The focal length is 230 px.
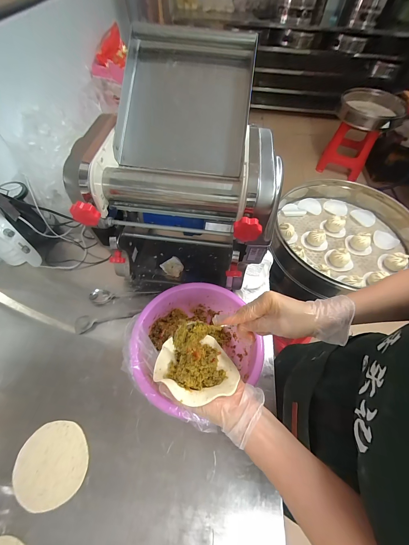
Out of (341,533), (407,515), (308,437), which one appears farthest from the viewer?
(308,437)

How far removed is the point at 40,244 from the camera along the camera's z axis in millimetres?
705

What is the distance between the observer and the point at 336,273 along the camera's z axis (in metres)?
0.805

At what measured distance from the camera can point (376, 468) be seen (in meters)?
0.218

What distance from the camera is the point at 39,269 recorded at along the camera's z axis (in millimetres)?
714

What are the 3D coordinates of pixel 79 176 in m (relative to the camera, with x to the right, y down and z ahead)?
(-0.210, -0.162, 0.389)

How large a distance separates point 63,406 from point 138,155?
55.4 cm

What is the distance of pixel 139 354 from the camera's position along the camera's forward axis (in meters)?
0.456

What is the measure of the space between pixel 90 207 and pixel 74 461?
0.480 metres

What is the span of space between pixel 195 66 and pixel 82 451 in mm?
825

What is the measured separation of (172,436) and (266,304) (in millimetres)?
368

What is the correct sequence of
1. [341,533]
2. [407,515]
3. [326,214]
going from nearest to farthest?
[407,515], [341,533], [326,214]

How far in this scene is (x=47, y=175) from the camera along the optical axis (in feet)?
2.066

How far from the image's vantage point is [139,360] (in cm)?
45.0

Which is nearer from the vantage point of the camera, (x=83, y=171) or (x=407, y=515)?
(x=407, y=515)

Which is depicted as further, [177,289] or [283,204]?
[283,204]

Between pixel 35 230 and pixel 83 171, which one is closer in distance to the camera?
pixel 83 171

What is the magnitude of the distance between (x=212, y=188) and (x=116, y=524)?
614 mm

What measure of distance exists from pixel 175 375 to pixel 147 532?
313mm

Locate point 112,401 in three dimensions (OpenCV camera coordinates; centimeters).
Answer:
(-20.1, 28.2, 50.4)

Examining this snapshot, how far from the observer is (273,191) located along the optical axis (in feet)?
1.229

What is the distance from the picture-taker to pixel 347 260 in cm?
78.6

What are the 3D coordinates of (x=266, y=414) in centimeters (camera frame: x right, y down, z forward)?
(8.5, 19.4, 31.6)
